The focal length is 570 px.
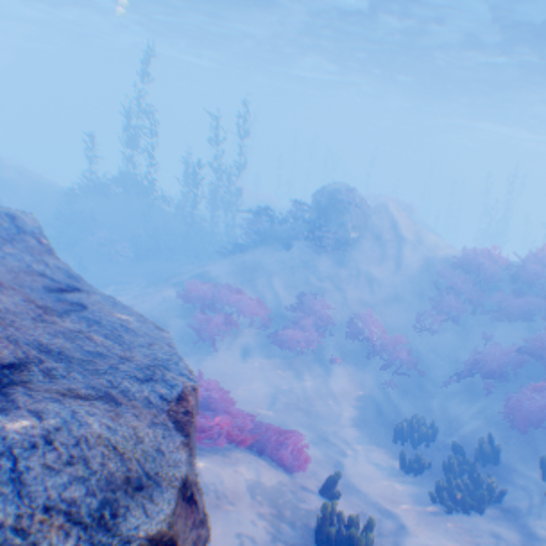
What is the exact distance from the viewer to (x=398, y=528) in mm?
9000

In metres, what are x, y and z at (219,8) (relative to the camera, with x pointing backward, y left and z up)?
(-36.99, 2.49, 14.52)

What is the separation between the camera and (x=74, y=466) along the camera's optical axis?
3604 millimetres

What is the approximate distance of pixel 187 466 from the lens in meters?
4.15

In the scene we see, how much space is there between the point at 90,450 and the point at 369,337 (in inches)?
533

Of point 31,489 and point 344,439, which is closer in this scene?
point 31,489

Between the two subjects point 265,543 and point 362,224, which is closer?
point 265,543

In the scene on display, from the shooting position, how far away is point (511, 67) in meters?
33.0

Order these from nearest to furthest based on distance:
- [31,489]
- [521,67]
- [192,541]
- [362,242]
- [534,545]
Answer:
[31,489], [192,541], [534,545], [362,242], [521,67]

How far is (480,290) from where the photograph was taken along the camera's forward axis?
717 inches

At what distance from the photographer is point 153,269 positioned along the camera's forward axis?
26193 millimetres

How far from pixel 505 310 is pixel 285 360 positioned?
714 centimetres

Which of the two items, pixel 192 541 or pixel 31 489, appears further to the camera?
pixel 192 541

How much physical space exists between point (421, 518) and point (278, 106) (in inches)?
3078

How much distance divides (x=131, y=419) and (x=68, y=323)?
2.33m

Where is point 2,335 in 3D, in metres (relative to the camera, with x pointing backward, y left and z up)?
(-5.17, 2.14, -0.57)

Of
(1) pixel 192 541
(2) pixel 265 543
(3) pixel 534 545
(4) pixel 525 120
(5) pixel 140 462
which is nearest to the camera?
(5) pixel 140 462

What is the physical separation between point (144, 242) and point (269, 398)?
1630 centimetres

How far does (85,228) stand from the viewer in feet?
94.3

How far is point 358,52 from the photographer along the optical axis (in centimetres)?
3921

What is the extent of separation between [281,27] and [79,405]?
3694 centimetres

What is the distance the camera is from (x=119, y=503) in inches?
140

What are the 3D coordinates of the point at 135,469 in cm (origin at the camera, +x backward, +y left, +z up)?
(-384, 89, -132)
